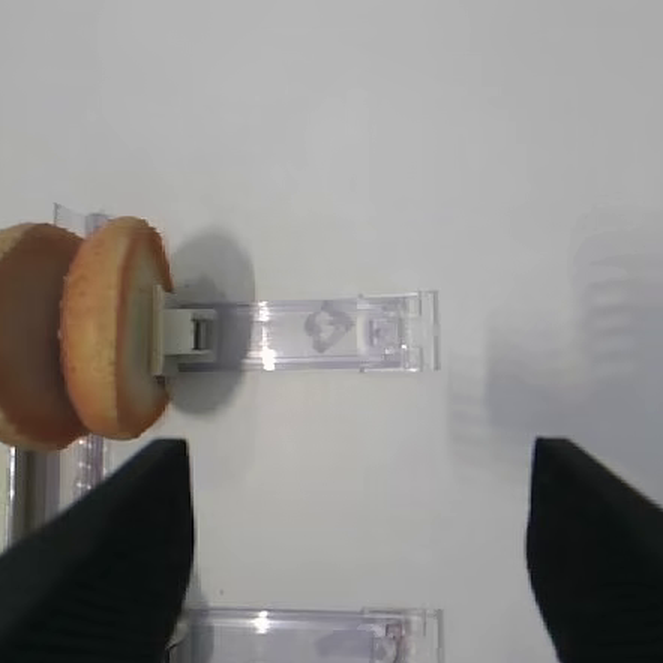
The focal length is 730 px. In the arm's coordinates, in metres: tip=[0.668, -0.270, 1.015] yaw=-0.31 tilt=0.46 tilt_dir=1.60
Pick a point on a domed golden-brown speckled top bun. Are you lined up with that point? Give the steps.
Domed golden-brown speckled top bun: pixel (2, 311)
Spot straight below the gripper: (435, 415)
Error right in the picture ≈ -0.154 m
Error up in the picture ≈ 0.042 m
Picture right, in the arm's axes = (cos(yaw), sin(yaw)) = (cos(-0.31), sin(-0.31)) = (0.952, -0.305)
Picture up, in the arm's axes = (-sin(yaw), cos(yaw)) = (0.305, 0.952)
Move = error right · picture right + error up · picture up = -0.154 · (0.952, -0.305) + 0.042 · (0.305, 0.952) = (-0.134, 0.087) m
Target = tip + move = (0.668, -0.270) + (-0.134, 0.087) = (0.534, -0.183) m
Length of the move = √((-0.134)² + 0.087²) = 0.160 m
Lined up (within 0.02 m)? 0.160 ≥ 0.02, so no
